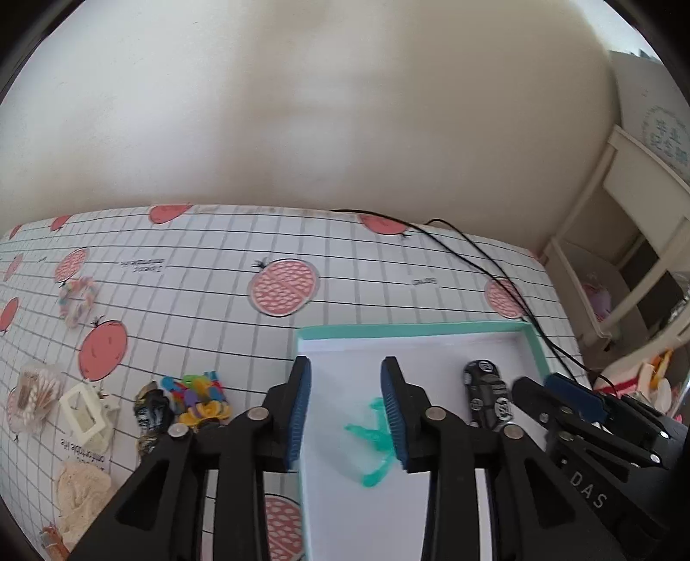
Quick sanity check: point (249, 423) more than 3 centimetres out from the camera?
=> Yep
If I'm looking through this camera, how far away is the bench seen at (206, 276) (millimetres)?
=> 232 millimetres
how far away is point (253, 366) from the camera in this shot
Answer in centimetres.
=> 19 centimetres
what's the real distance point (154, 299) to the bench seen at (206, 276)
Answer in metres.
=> 0.06 metres
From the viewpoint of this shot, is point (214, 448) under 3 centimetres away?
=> Nope
